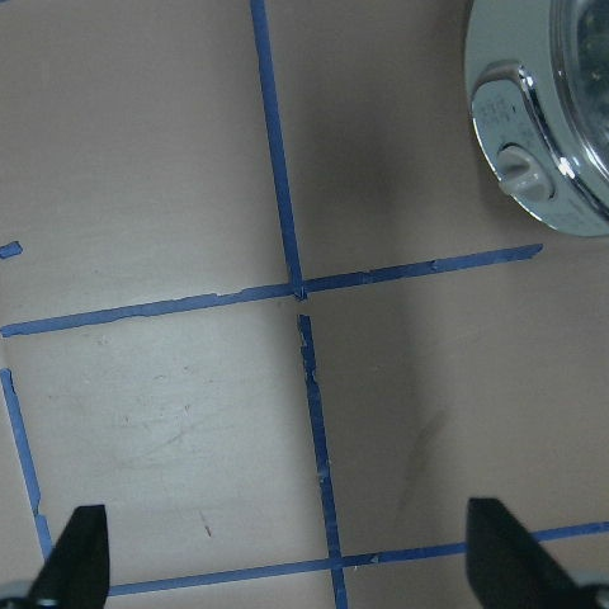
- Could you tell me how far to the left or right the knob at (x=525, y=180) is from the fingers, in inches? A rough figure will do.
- right by 6 in
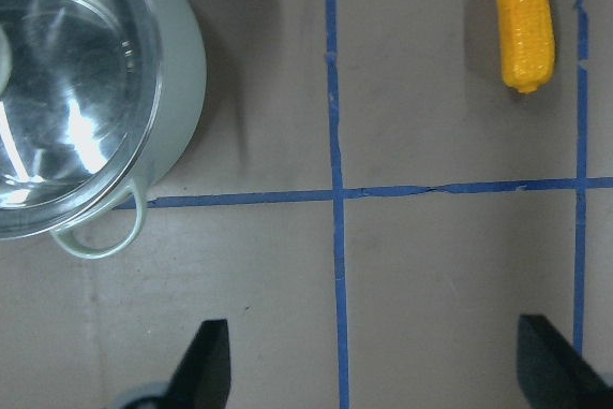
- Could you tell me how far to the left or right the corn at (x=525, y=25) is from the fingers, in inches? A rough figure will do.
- right by 6 in
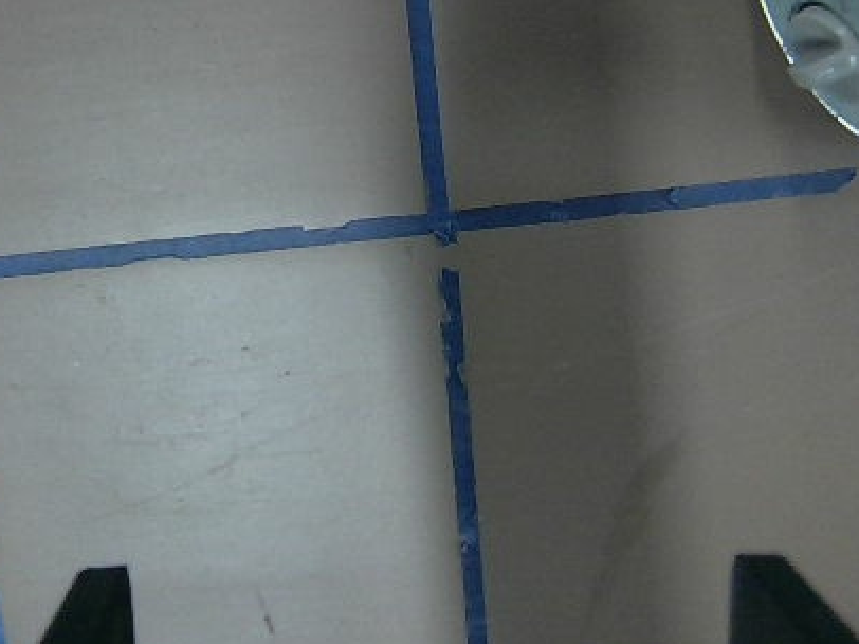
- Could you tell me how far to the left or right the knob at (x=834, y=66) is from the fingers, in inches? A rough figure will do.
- right by 6 in
